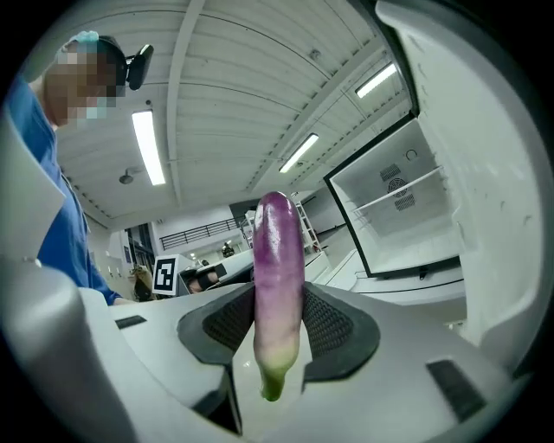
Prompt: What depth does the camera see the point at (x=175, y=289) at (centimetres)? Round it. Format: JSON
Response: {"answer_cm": 15}

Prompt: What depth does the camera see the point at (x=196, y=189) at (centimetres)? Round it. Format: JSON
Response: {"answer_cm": 271}

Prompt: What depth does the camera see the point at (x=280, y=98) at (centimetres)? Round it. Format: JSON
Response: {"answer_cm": 151}

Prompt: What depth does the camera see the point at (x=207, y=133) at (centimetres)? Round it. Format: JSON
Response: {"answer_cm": 160}

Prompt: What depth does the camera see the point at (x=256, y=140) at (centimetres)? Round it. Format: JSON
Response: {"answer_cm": 221}

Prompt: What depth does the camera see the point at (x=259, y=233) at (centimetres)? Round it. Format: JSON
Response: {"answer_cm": 11}

